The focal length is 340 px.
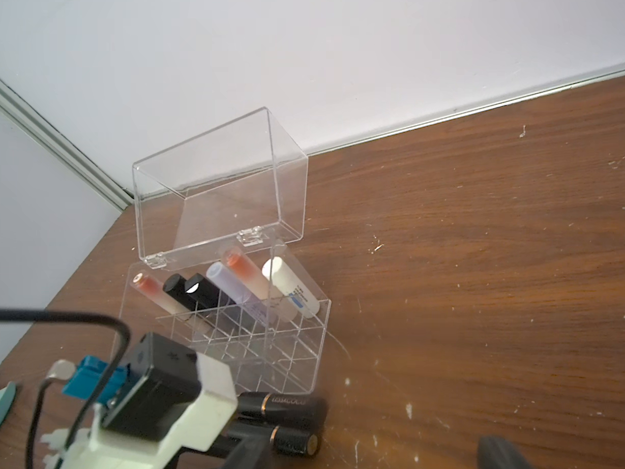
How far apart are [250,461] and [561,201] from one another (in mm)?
329

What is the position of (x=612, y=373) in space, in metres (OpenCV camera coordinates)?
(0.190, 0.082, 0.188)

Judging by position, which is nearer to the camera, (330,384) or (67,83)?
(330,384)

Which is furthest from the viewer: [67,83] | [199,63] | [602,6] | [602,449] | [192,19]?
[67,83]

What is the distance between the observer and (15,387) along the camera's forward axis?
0.55m

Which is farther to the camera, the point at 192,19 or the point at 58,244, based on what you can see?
the point at 58,244

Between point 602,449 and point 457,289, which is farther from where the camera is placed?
point 457,289

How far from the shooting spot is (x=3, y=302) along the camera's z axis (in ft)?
2.25

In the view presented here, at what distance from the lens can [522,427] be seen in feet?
0.64

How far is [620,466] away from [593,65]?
386 mm

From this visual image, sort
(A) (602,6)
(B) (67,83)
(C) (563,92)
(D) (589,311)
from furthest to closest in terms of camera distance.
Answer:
(B) (67,83)
(C) (563,92)
(A) (602,6)
(D) (589,311)

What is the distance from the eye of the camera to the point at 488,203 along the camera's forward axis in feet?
1.08

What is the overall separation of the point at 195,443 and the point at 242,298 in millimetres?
179

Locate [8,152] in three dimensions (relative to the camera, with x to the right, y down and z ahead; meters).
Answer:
(-0.559, -0.139, 0.731)

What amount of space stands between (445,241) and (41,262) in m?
0.78

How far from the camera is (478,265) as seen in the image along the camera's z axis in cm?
28.7

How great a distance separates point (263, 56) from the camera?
0.51 m

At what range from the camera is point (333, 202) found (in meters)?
0.46

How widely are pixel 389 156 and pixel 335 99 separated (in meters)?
0.12

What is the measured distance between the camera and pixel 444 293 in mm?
287

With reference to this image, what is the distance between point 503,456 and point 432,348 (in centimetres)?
19.8

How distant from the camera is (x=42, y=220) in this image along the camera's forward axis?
2.480ft

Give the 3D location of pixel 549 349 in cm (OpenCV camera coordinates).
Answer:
(16.7, 7.5, 21.5)
